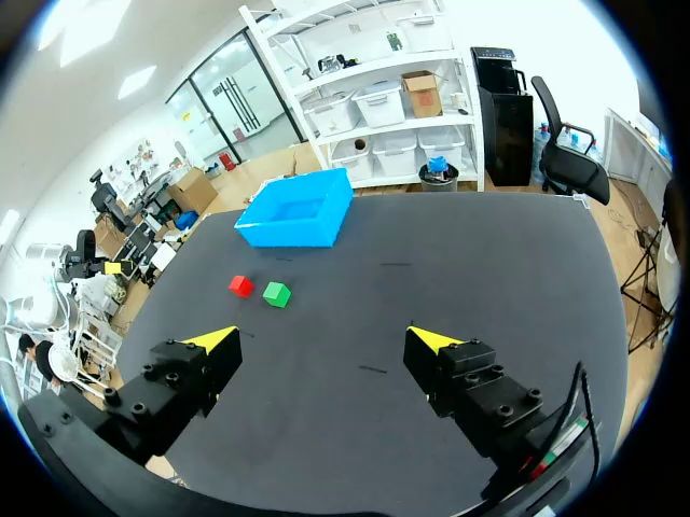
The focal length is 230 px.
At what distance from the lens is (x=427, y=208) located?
392 mm

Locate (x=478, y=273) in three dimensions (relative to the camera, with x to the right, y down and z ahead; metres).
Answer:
(0.203, 0.030, 0.270)

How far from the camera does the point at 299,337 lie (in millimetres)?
315

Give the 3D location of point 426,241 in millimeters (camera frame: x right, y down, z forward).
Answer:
(150, -16, 343)

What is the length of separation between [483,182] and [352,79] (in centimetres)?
123.0

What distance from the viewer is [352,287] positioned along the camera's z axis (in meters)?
0.342

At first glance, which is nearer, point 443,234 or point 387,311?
point 387,311

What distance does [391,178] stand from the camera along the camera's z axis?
4.966 ft

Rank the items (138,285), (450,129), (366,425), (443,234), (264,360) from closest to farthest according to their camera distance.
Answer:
(366,425) < (264,360) < (443,234) < (450,129) < (138,285)

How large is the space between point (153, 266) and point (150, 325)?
9.401 feet

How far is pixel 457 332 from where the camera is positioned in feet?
0.763

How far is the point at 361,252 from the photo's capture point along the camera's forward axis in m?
0.382

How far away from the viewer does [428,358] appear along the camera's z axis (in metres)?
0.081

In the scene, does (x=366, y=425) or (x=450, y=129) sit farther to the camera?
(x=450, y=129)

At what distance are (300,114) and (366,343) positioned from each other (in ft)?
5.020

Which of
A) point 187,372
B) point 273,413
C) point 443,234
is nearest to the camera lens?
point 187,372

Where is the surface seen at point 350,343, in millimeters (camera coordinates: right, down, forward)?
(24, 120, 281)

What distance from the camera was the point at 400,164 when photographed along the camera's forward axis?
1.412m

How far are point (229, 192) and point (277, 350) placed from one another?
3328 millimetres

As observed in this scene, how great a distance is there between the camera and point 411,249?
0.346m

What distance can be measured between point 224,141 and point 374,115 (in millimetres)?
3819

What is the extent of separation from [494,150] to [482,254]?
1.383 metres

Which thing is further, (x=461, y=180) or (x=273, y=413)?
(x=461, y=180)
